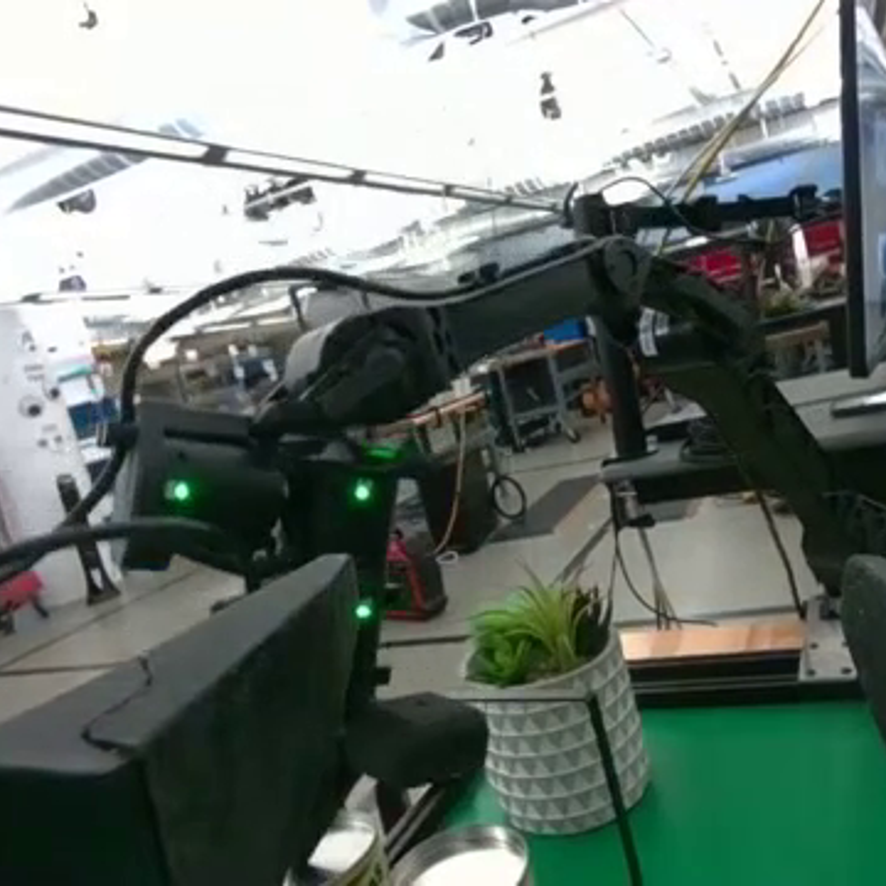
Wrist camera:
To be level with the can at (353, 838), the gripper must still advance 8.7 inches.
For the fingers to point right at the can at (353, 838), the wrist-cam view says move down.
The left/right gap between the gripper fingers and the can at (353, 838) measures 4.1 inches left.
